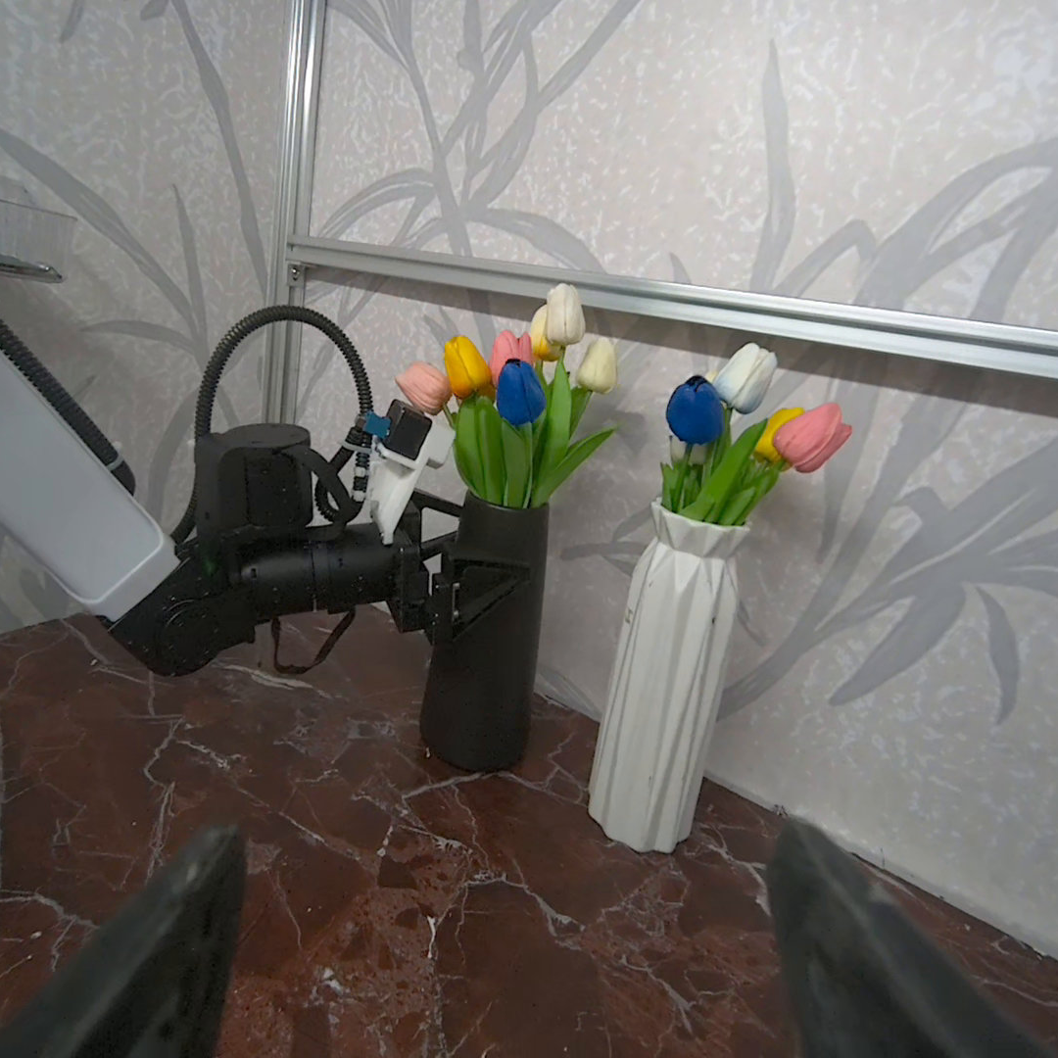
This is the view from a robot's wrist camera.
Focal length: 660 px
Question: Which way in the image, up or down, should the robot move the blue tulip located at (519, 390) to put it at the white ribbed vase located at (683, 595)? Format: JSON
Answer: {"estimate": "down"}

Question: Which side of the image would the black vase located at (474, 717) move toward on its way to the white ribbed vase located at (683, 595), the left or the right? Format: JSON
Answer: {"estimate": "right"}

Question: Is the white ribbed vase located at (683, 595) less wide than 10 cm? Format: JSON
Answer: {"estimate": true}

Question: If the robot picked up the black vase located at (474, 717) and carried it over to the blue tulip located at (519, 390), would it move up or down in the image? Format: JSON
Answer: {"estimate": "up"}

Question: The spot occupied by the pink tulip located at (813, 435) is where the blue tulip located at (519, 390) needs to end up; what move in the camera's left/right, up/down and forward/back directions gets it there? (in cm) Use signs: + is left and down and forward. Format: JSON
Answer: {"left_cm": -18.8, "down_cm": 3.4, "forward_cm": -5.7}

